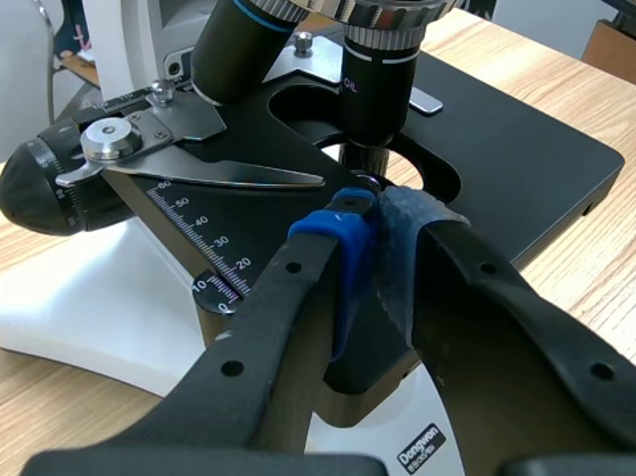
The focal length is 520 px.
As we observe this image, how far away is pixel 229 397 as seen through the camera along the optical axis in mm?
66

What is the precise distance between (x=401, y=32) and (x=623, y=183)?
41.2 cm

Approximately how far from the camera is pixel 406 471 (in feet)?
0.747

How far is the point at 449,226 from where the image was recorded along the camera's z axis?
105 mm

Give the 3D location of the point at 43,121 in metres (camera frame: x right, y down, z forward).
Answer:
(-0.710, -0.303, 1.347)

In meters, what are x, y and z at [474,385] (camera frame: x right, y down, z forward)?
(0.027, 0.025, 0.089)

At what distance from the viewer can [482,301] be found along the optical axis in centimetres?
8.5

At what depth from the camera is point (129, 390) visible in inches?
12.10

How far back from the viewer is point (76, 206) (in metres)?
0.231

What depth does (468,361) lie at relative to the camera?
0.091 m

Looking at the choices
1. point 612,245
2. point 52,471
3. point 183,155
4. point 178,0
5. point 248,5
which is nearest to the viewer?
point 52,471

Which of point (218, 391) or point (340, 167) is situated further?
point (340, 167)

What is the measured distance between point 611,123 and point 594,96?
5.5cm

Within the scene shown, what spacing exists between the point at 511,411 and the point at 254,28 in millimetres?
124

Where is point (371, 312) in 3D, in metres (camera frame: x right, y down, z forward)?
(0.013, 0.018, 0.127)

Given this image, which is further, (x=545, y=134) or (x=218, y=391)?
(x=545, y=134)

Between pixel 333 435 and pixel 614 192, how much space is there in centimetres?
36.0

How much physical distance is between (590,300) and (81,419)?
33.7 cm

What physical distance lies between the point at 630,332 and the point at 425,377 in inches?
7.45

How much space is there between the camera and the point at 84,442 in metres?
0.287

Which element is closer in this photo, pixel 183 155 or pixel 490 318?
pixel 490 318

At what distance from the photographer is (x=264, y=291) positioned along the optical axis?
8.7 cm

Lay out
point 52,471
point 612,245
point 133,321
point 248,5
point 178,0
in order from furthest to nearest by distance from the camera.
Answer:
1. point 612,245
2. point 133,321
3. point 178,0
4. point 248,5
5. point 52,471
